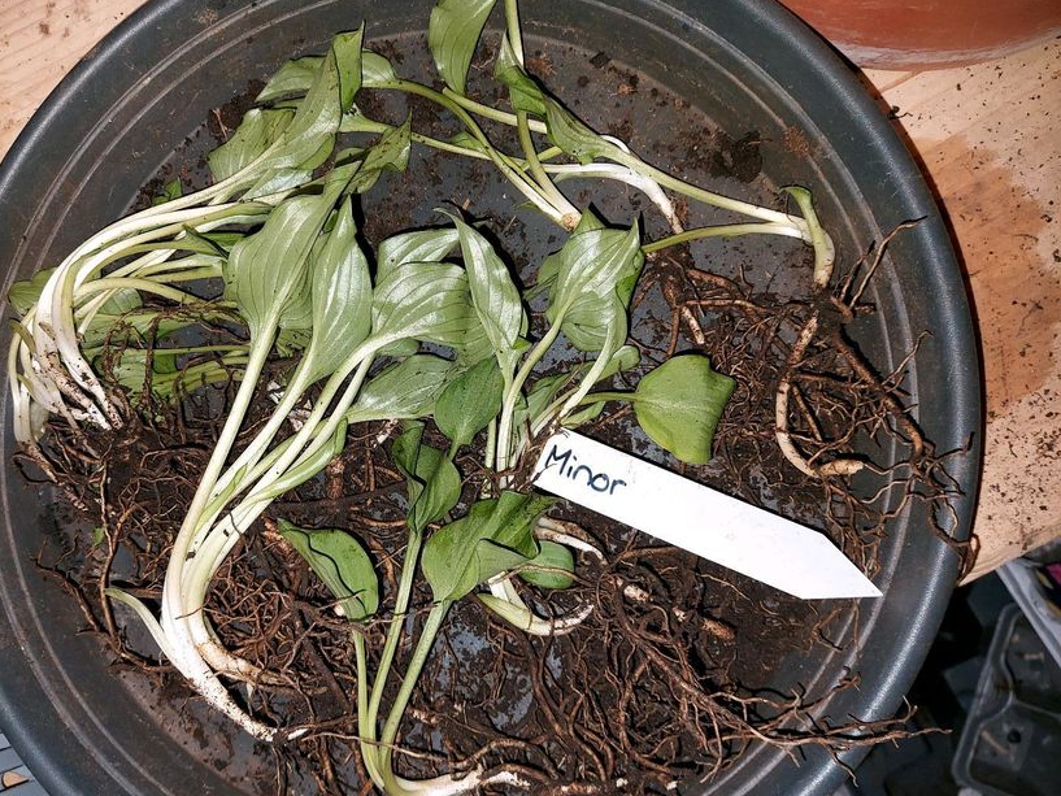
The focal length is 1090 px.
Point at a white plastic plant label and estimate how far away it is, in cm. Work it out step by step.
Pixel: (699, 520)
Endpoints: (543, 455), (878, 595)
Span in pixels = sqrt((878 - 543)^2 + (595 - 455)^2) = 363 px
True span ≈ 12.3 cm
Distance from the camera = focal length * true span / span in pixels = 1090 * 12.3 / 363 = 36.9 cm
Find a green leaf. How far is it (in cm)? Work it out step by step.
Pixel: (339, 296)
Endpoints: (331, 372), (348, 200)
Span in pixels = sqrt((348 - 331)^2 + (372 - 200)^2) = 173 px
True span ≈ 5.4 cm
Distance from the camera = focal length * true span / span in pixels = 1090 * 5.4 / 173 = 34.0 cm
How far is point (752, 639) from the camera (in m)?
0.387
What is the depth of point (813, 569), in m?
0.365
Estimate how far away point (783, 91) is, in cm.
37.3
